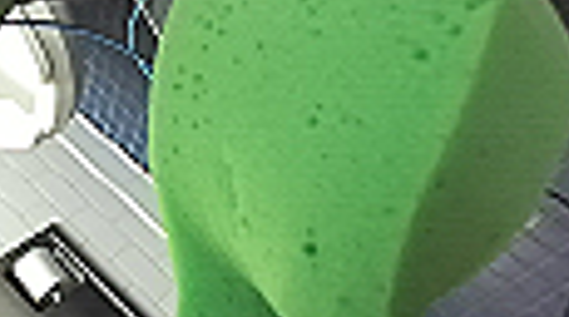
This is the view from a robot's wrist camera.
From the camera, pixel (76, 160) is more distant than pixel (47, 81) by 21.9 inches.
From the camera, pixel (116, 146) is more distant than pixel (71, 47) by 24.4 inches.
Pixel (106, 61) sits 44.1 inches from the camera.
